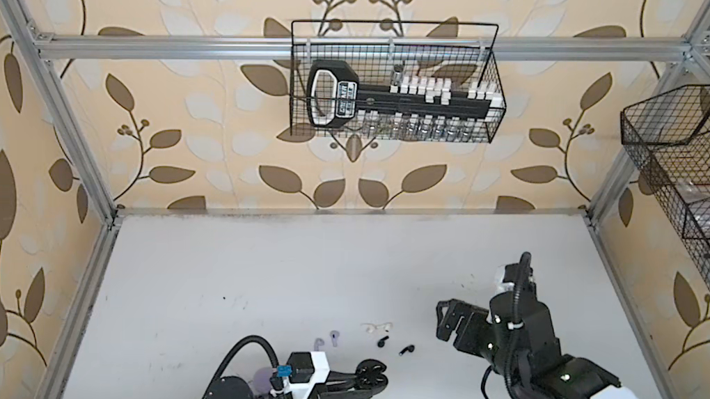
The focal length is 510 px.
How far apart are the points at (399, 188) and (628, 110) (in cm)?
49.3
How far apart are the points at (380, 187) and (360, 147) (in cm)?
12.6
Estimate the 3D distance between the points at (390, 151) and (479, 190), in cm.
24.4
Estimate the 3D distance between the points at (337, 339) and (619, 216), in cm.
73.2
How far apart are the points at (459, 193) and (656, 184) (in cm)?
44.4
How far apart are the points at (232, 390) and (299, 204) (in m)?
0.676
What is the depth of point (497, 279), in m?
1.103
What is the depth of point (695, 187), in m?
0.837
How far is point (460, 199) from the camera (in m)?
1.237
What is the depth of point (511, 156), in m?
1.134
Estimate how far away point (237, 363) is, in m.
0.734
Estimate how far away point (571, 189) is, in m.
1.211
